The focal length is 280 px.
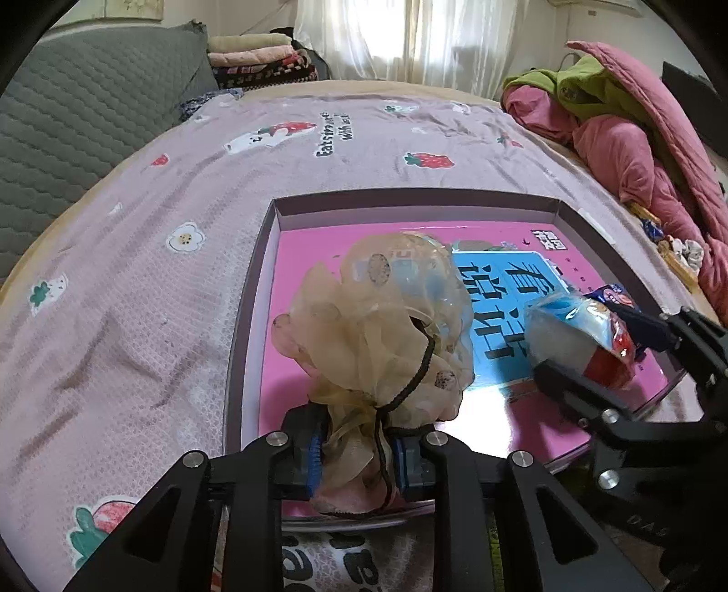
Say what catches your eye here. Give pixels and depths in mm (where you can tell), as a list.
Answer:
- tan net bag [387,328]
- black string [412,385]
- bed [136,283]: 173 mm

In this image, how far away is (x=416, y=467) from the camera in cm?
7.0

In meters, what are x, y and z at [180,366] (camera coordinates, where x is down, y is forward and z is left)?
(0.033, 0.145, 0.109)

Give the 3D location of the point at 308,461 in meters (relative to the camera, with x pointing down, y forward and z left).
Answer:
(0.044, 0.074, 0.015)

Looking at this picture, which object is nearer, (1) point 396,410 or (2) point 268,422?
(1) point 396,410

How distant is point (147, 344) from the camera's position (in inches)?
5.85

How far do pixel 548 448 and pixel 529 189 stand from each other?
34.6 centimetres

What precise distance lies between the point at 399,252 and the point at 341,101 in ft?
2.303

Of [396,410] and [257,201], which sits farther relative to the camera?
[257,201]

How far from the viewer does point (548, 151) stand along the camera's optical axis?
428 mm

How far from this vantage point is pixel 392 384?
0.274 ft

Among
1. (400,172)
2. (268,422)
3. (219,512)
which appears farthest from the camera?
(400,172)

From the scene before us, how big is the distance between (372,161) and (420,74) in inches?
99.96

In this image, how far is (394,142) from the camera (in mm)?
376

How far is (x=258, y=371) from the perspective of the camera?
136 mm

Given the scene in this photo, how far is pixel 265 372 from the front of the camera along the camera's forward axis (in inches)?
5.51

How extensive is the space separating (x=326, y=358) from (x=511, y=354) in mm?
115

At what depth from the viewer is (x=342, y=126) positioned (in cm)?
42.1
